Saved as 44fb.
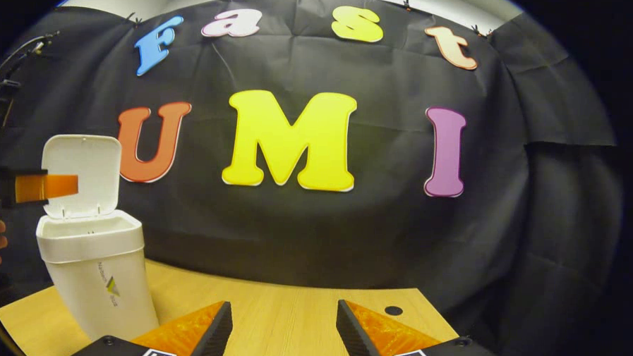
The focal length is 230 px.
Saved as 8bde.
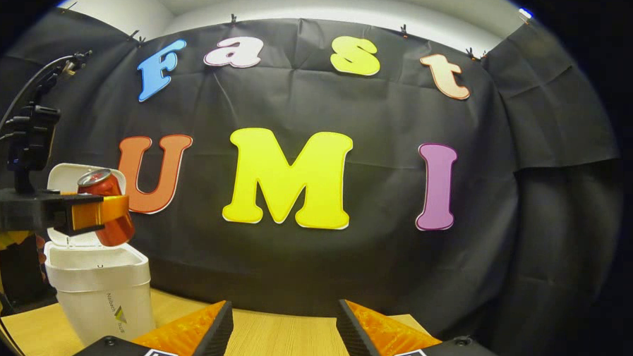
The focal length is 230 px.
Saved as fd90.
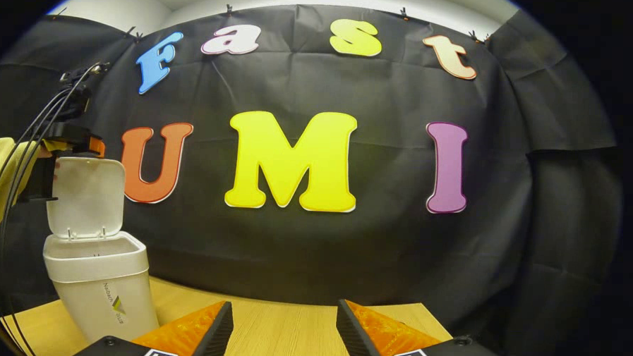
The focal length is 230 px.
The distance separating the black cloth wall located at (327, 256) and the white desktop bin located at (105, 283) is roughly 558mm.
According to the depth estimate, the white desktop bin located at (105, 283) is 214mm from the camera.
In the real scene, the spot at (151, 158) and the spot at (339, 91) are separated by 699mm, point to point.
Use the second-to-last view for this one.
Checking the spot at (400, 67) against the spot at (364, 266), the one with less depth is the spot at (364, 266).
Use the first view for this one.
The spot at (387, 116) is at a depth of 634mm.
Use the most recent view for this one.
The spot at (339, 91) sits 669mm from the camera.
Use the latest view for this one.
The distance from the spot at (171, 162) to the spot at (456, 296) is 1123mm.
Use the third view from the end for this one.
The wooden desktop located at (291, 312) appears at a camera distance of 484mm.
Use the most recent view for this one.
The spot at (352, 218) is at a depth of 609mm.
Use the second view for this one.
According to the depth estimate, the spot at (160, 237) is 604mm from the camera.
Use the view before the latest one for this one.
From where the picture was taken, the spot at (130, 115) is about 697mm away.
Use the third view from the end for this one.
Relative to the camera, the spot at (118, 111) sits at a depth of 632mm.
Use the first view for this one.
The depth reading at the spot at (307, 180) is 621mm.
